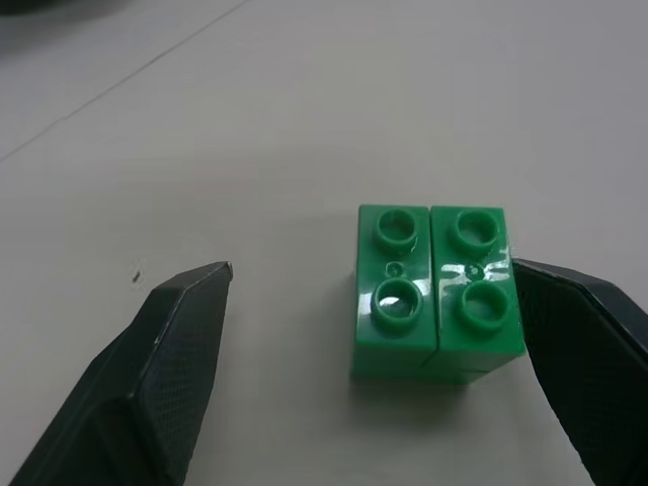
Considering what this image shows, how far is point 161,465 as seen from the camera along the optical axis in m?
0.061

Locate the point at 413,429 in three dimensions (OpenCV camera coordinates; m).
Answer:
(0.021, 0.043, 0.091)

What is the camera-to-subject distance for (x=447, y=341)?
2.97 inches

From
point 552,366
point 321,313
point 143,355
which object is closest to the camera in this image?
point 143,355

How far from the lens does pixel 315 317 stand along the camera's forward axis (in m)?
0.104

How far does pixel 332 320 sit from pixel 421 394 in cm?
2.8

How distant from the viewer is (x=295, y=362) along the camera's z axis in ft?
0.320

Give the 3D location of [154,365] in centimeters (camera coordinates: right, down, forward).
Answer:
(-2.6, 1.8, 6.0)

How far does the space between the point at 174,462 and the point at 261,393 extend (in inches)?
1.16

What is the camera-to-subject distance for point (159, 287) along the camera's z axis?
75mm

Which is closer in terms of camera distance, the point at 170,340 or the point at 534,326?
the point at 170,340

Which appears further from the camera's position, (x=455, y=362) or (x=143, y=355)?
(x=455, y=362)

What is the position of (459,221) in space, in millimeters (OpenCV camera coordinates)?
(30, -5, 87)

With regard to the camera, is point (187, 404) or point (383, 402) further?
point (383, 402)

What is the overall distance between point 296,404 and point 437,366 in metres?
0.033

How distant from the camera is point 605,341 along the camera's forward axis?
6.5cm

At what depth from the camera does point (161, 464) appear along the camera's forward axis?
6.1 cm

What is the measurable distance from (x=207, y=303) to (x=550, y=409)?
78 millimetres

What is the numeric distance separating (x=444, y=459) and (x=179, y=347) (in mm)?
60

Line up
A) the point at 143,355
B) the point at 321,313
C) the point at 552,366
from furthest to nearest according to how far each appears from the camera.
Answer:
1. the point at 321,313
2. the point at 552,366
3. the point at 143,355

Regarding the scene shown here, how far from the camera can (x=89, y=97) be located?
0.165m

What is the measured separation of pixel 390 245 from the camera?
8.4 cm
